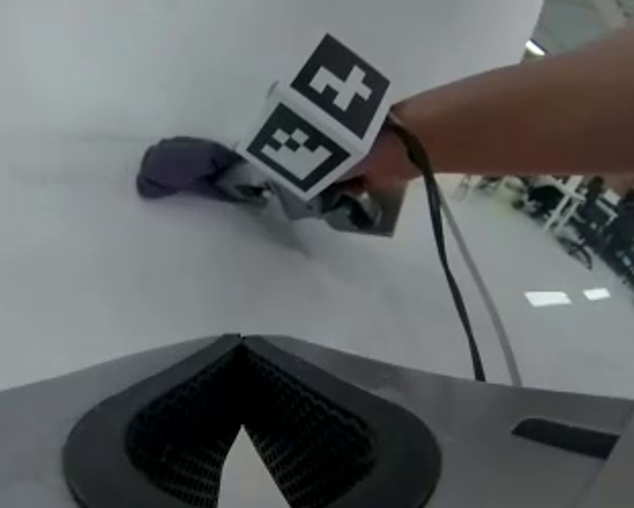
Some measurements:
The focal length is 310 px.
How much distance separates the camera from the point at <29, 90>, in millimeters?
249 millimeters
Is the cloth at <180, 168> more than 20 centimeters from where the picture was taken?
Yes
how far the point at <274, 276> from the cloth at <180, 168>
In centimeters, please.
14.1 centimeters
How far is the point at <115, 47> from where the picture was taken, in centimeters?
26.2 centimeters
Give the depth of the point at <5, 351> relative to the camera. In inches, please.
4.6 inches
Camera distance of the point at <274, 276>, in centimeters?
25.9 centimeters
